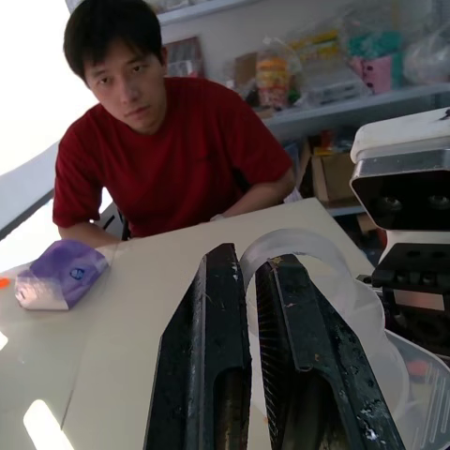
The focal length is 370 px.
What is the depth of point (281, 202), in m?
0.95
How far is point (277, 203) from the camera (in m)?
0.93
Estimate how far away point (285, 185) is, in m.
0.93
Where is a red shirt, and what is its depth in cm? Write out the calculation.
Position in the image: (169, 180)
Endpoints: (55, 200), (260, 121)
Size in the image = sqrt((260 - 55)**2 + (200 - 121)**2) = 220 px
True size ~ 57.2 cm
Distance from the camera = focal length * true size / size in the image = 370 * 57.2 / 220 = 96.2 cm
